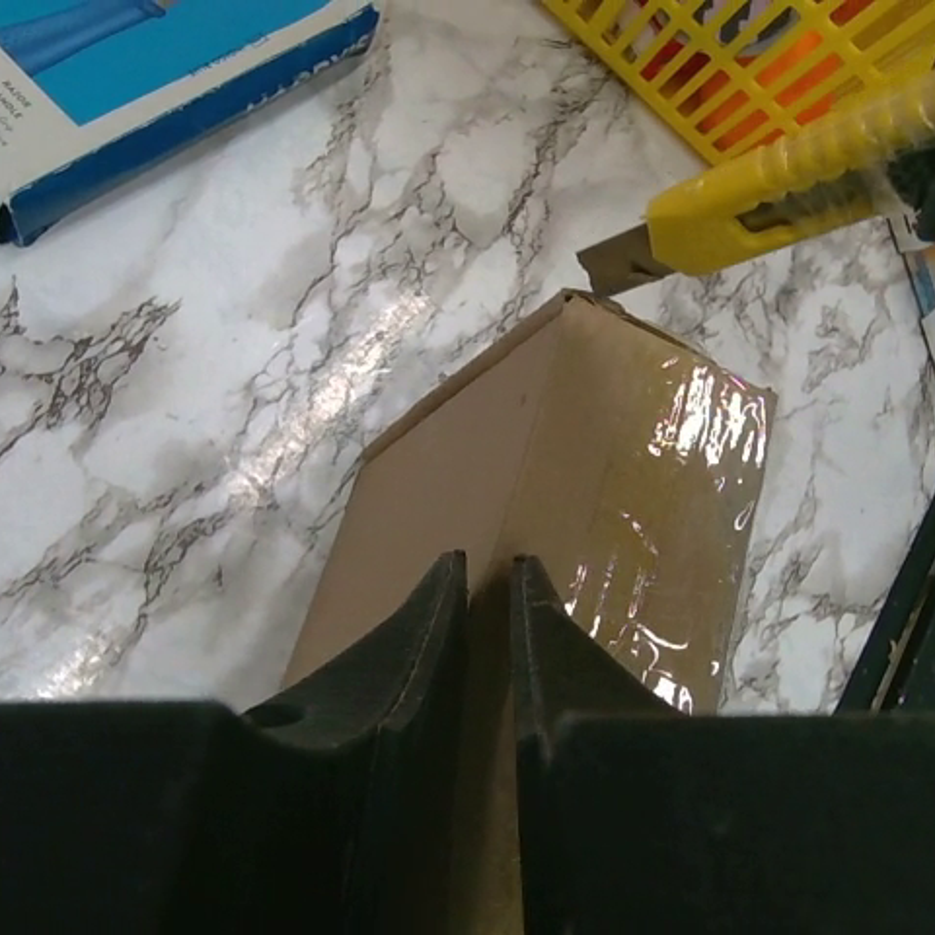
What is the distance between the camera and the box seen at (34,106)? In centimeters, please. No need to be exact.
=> Roughly 28 cm.
